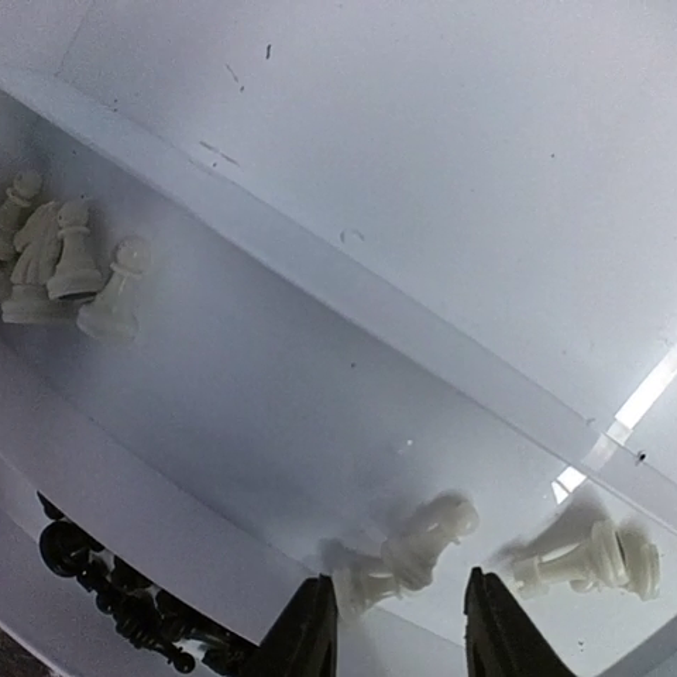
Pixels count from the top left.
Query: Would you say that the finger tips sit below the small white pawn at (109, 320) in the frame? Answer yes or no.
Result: yes
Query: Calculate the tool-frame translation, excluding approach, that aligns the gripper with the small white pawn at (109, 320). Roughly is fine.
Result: left by 68 mm, then up by 50 mm
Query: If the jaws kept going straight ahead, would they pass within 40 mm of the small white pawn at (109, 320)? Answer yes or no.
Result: no
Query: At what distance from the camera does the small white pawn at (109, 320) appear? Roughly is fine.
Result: 100 mm
